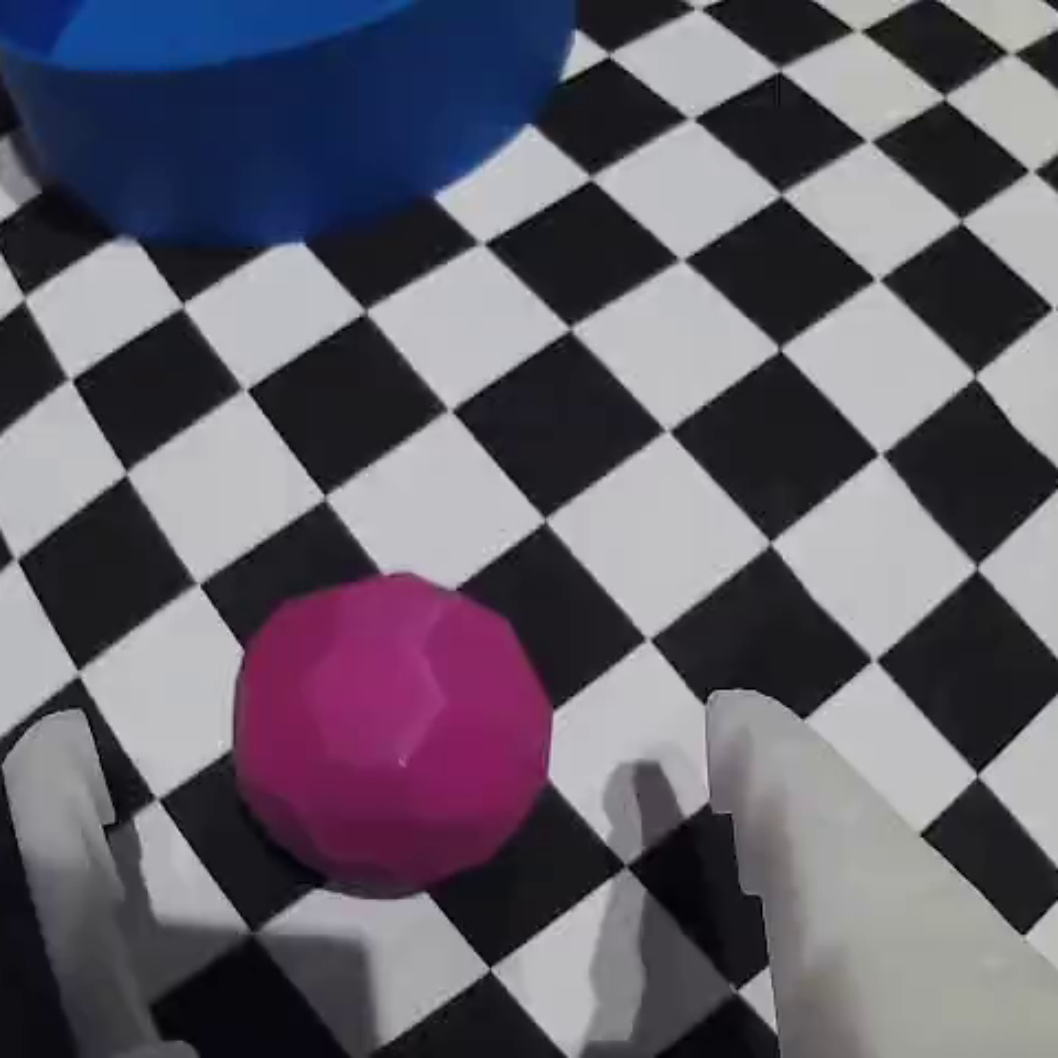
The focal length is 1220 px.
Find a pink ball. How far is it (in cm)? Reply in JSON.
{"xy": [391, 735], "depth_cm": 10.8}
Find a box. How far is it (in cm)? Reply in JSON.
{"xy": [278, 100], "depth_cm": 14.1}
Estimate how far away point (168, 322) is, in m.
0.162
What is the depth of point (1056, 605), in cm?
15.0
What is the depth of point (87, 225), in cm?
17.0
